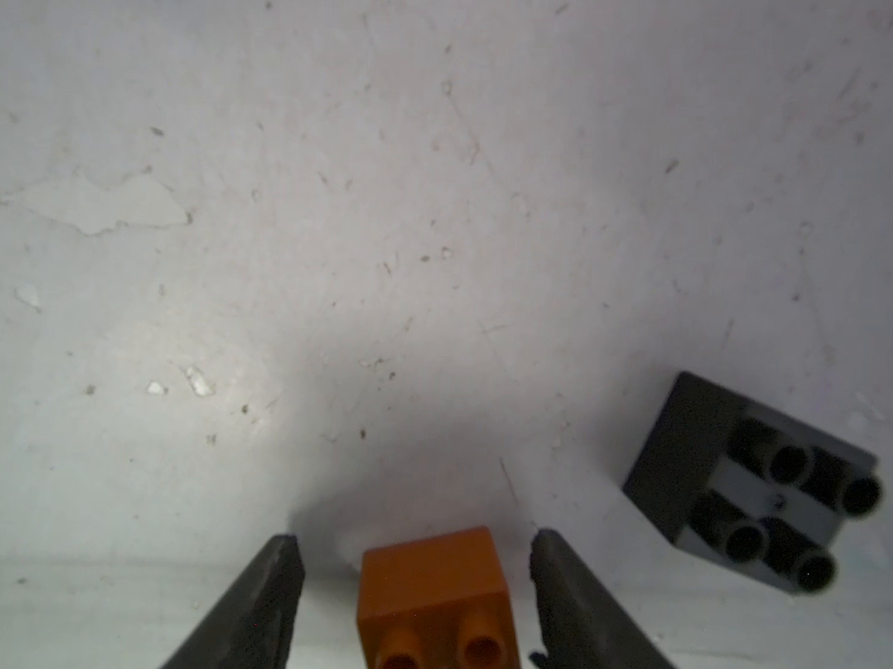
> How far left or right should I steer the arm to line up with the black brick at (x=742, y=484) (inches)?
right 2.5 in
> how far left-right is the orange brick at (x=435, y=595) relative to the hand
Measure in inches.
right 0.2 in
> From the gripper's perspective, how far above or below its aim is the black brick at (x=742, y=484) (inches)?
up 1.0 in
